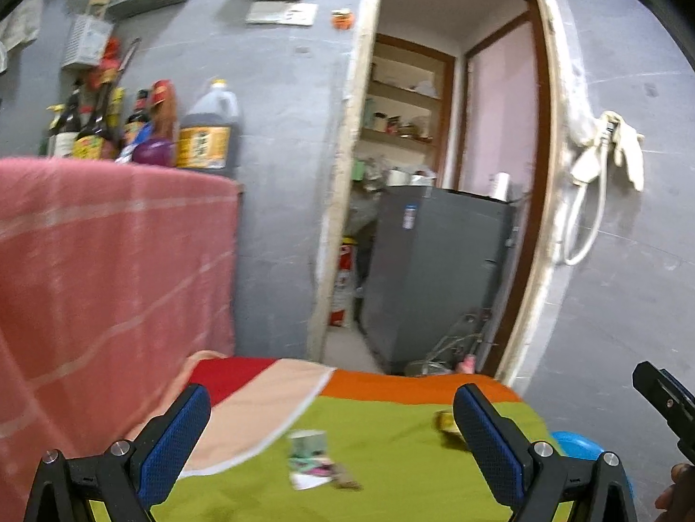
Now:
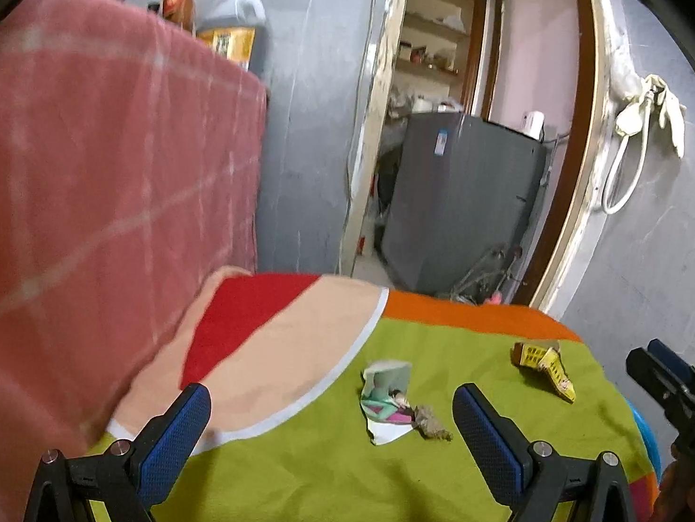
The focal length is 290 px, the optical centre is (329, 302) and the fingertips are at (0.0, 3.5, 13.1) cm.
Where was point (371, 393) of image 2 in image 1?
[296, 453]
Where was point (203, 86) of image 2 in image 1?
[175, 210]
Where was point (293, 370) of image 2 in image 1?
[240, 434]
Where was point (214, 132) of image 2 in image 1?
[188, 243]
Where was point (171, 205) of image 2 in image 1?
[156, 307]
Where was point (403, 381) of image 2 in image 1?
[322, 445]
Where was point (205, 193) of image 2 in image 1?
[182, 293]
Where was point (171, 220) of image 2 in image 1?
[155, 318]
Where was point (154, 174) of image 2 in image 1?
[141, 289]
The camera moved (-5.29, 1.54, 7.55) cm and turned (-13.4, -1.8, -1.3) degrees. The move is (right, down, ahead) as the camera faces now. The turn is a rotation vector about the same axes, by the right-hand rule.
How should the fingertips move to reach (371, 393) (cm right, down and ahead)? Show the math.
Match in image 1: (296, 453)
Lens distortion: too large to triangulate
Depth ≈ 19.3 cm
Right of the camera ≈ 3.0 cm
Down from the camera ≈ 6.3 cm
From the fingertips = (right, down, depth) − fingertips = (3.0, 6.3, 19.3) − (0.0, 3.5, 13.1) = (3.0, 2.8, 6.2) cm
Between the fingers? no
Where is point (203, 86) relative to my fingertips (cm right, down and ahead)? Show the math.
Match in image 1: (175, 210)
Lens distortion: too large to triangulate
Depth ≈ 18.3 cm
Right of the camera ≈ -11.1 cm
Down from the camera ≈ -18.9 cm
From the fingertips = (right, down, depth) − fingertips = (-11.1, -18.9, 18.3) − (0.0, 3.5, 13.1) = (-11.1, -22.4, 5.2) cm
Between the fingers? no
